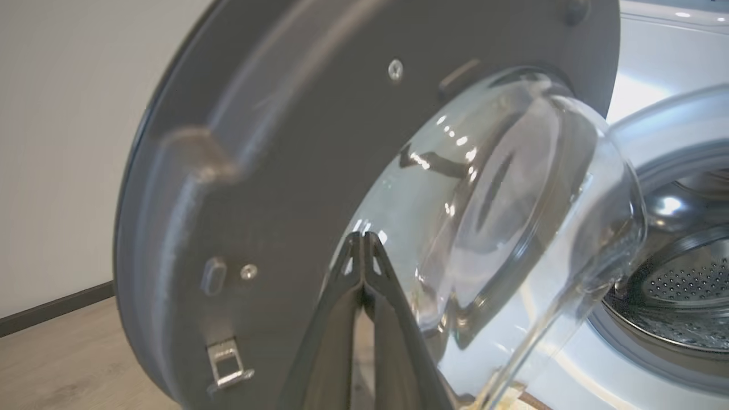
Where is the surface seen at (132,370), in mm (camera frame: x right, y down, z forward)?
(-448, 335, 516)

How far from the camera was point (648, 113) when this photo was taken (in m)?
0.297

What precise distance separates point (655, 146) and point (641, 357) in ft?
1.034

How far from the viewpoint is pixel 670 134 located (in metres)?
0.291

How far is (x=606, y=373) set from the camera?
1.339 feet

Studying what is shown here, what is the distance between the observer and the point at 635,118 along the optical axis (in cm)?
30.7

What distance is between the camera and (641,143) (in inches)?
12.15

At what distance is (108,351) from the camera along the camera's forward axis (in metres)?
0.533

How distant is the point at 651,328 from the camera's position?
380 millimetres

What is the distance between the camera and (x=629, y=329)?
0.396 meters

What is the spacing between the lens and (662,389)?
36.0 cm

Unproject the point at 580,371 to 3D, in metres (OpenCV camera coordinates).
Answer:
(0.348, 0.279, 0.431)

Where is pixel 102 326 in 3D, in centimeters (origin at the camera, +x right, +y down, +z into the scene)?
(-56.0, 27.4, 56.9)
